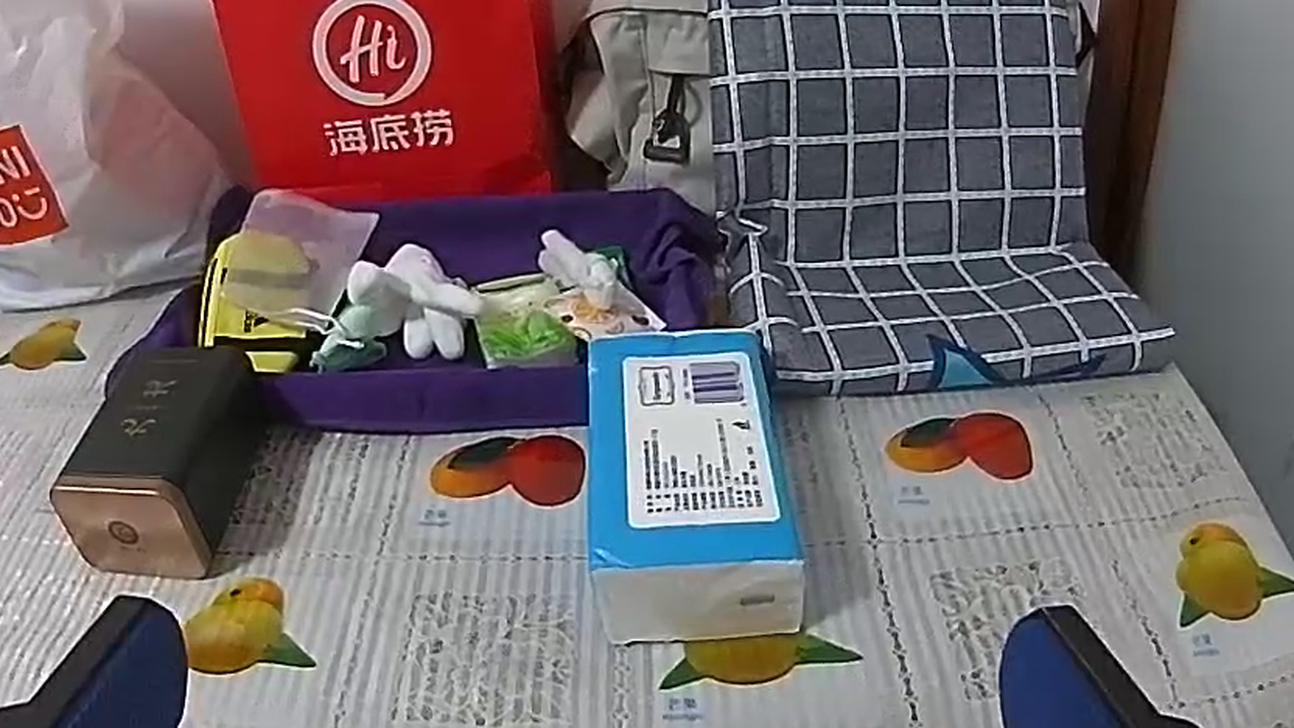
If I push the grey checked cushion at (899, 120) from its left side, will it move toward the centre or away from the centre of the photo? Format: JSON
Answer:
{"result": "away from the centre"}
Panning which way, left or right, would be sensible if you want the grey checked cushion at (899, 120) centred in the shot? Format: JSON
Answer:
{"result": "right"}
